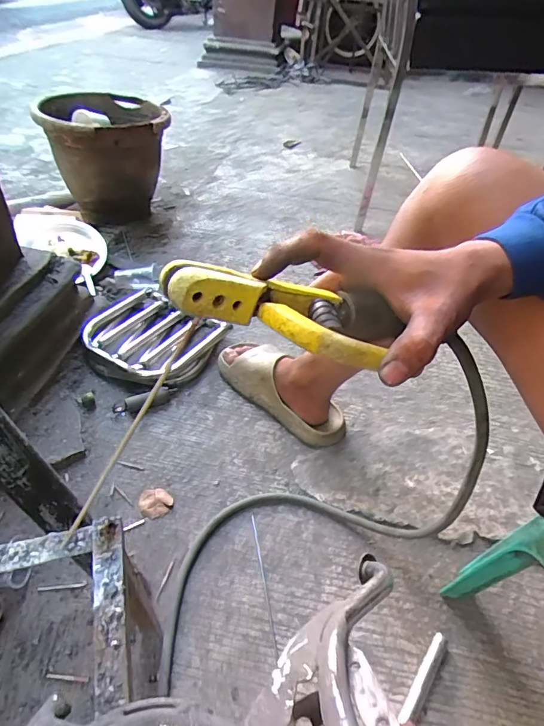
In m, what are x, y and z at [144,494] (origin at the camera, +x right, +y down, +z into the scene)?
(-0.204, 0.210, 0.717)

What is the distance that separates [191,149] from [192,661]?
185.1 cm

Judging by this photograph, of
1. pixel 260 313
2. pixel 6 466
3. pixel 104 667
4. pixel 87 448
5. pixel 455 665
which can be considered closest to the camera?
pixel 260 313

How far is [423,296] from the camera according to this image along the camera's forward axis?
0.979 ft

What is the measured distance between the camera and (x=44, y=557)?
366 millimetres

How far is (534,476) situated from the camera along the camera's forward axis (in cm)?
80.6

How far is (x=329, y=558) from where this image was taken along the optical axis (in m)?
0.68

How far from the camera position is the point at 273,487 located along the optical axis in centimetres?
75.0

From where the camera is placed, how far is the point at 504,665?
1.936 ft

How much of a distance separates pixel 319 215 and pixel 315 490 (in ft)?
3.40

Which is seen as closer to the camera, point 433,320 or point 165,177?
point 433,320

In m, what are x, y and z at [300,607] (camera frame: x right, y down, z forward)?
(0.040, 0.340, 0.623)

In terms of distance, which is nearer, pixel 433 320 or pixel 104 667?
pixel 433 320

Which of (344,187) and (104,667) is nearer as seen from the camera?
(104,667)

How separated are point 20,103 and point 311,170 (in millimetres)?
1436

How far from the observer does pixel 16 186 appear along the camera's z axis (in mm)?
1492

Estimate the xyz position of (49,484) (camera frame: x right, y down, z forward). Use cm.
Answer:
(-23.1, 12.6, 46.6)

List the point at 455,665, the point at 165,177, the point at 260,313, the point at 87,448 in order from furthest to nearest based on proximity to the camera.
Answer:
1. the point at 165,177
2. the point at 87,448
3. the point at 455,665
4. the point at 260,313

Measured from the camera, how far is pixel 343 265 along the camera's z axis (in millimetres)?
307

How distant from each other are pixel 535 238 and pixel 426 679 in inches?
21.27

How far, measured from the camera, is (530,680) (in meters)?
0.58

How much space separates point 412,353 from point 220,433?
59.2 centimetres

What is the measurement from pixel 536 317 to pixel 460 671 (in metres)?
0.48
